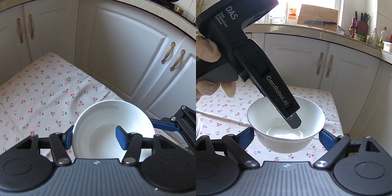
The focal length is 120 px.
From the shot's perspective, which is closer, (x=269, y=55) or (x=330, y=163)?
(x=330, y=163)

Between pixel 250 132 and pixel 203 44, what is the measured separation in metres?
0.10

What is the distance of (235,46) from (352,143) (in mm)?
126

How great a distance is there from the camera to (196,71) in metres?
0.10

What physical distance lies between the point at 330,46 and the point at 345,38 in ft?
0.34

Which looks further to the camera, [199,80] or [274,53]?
[274,53]

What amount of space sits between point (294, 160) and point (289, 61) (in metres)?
0.59

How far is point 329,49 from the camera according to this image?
64.7 cm

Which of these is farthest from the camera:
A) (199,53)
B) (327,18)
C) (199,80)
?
(327,18)

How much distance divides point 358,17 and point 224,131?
1350mm

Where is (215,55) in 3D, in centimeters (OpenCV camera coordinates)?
(-7.3, -4.1, 9.1)

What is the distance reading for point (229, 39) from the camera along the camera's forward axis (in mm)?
84

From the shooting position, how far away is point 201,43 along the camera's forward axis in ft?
0.26

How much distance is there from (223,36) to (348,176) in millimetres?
132

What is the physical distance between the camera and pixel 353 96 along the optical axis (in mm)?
779

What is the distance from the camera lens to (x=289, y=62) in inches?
28.22

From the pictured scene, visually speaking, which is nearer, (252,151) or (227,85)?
(227,85)

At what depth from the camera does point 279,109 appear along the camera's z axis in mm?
109

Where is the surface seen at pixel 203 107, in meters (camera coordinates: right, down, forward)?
(-0.332, 0.032, 0.349)

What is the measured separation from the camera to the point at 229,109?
363mm

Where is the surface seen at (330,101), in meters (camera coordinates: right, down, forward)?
(0.152, 0.016, 0.488)

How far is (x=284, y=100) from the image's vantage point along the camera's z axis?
0.11 m

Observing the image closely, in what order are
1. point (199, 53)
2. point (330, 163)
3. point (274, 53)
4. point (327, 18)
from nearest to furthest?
point (330, 163) → point (199, 53) → point (274, 53) → point (327, 18)
